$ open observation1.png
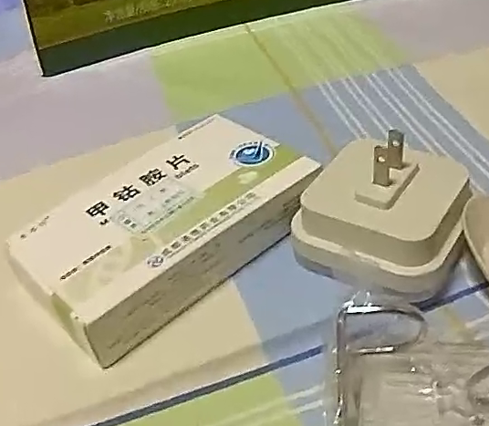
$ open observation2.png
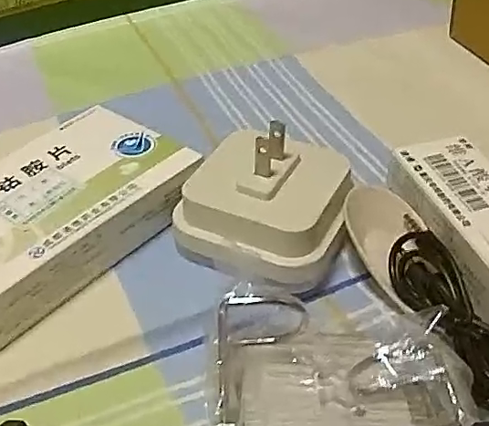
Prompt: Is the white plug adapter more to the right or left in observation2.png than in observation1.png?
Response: left

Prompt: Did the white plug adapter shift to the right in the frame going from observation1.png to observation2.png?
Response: no

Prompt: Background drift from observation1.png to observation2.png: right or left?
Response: left

